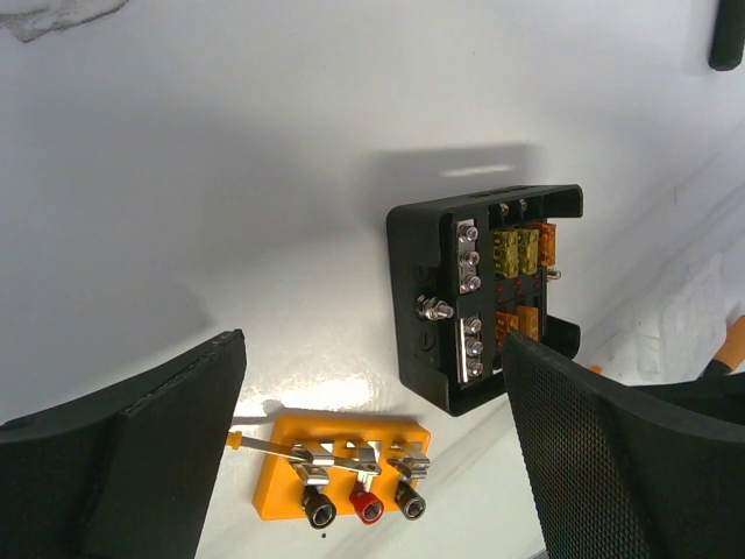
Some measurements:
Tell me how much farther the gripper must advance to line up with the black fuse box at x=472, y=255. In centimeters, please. about 4.2 centimeters
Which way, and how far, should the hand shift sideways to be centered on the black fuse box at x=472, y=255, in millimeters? 46 millimeters to the right
